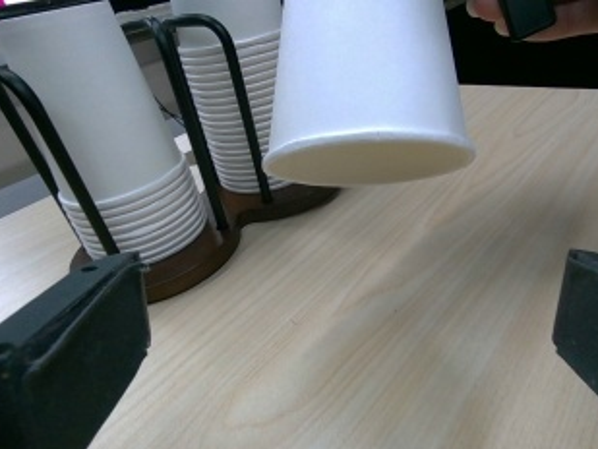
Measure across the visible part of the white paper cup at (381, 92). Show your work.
Actual span ≈ 6.1 cm
Endpoints: (275, 92), (457, 92)
Apparent span = 457 - 275 = 182 px
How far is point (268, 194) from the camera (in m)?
0.279
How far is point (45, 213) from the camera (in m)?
0.365
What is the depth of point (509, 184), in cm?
27.5
